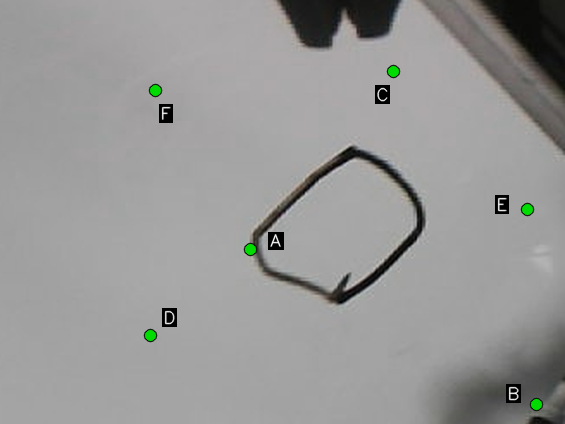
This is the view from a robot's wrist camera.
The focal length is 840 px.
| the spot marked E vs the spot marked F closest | spot marked F |
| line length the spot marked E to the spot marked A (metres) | 0.141 |
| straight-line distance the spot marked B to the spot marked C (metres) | 0.191 |
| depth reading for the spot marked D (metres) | 0.355 |
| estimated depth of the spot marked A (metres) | 0.365 |
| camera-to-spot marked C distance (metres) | 0.371 |
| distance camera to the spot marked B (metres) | 0.430 |
